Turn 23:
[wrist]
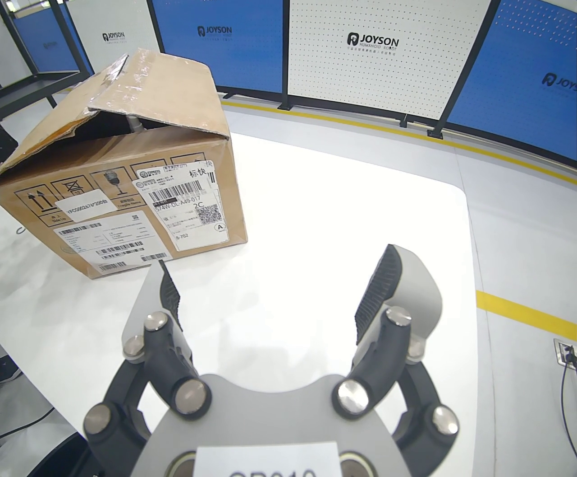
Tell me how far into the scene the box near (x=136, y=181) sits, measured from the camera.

0.220 m

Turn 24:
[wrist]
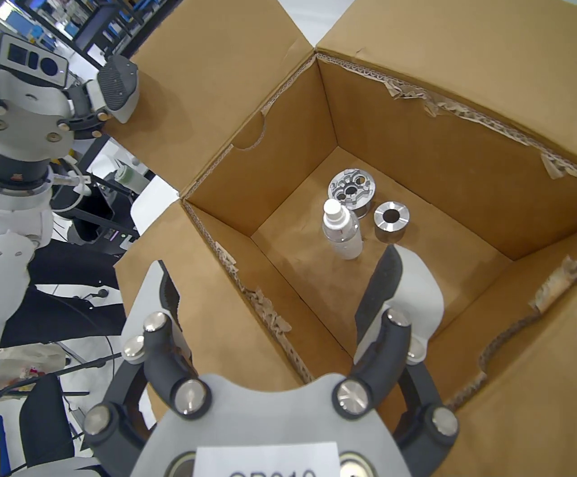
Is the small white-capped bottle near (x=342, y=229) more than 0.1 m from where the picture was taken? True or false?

True

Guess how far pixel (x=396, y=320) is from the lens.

0.074 m

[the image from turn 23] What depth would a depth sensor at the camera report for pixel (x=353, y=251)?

0.340 m

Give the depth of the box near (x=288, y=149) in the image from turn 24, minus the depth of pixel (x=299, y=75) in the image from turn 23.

-1.756 m

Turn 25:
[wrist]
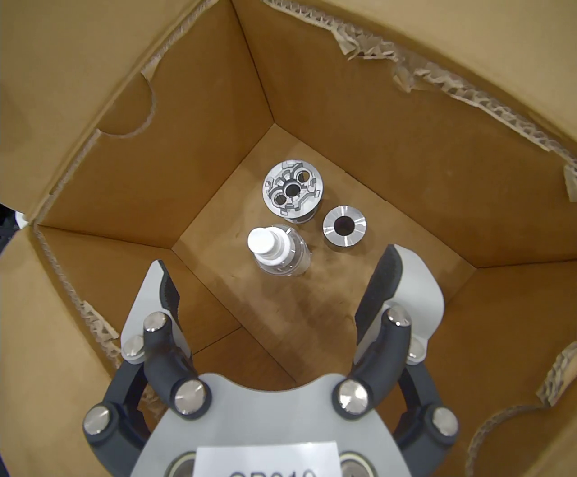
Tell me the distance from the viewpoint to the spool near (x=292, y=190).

0.217 m

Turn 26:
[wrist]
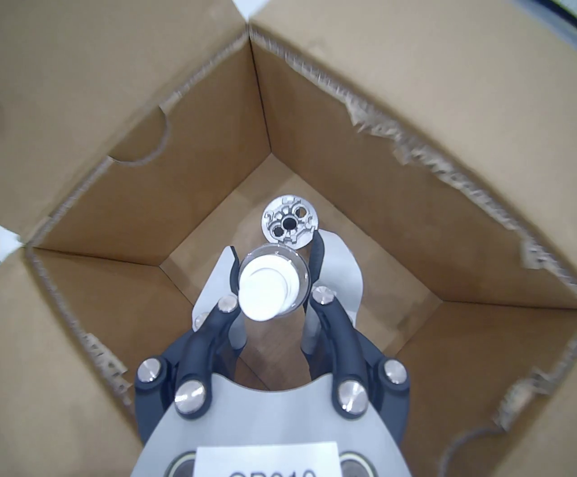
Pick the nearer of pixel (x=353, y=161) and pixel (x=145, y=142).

Pixel (x=145, y=142)

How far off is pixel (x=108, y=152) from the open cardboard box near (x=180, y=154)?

0.055 m

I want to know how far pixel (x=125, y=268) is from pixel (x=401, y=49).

0.310 m

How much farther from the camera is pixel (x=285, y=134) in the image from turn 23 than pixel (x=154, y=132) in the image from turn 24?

1.682 m

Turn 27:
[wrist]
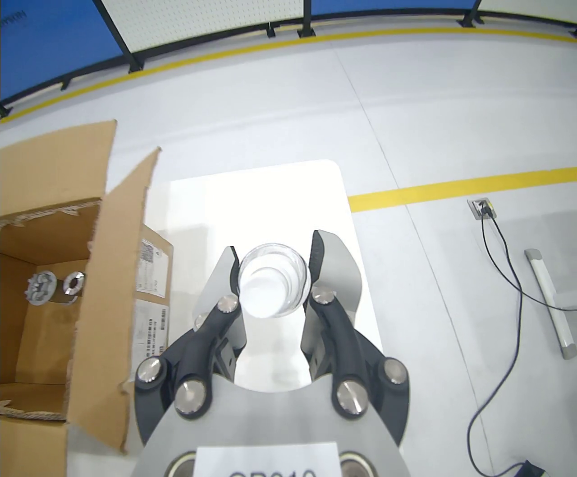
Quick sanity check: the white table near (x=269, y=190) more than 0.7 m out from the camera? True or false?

False

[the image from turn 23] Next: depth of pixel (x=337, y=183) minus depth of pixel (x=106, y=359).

0.193 m

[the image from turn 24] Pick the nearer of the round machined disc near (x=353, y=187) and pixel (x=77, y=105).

Pixel (x=77, y=105)

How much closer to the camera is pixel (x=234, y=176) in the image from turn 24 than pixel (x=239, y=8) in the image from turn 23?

1.495 m

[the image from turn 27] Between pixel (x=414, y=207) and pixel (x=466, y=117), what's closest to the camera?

Pixel (x=414, y=207)

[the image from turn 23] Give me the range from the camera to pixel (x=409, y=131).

2.009 m

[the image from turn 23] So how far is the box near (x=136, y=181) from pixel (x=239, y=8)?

2.572 m

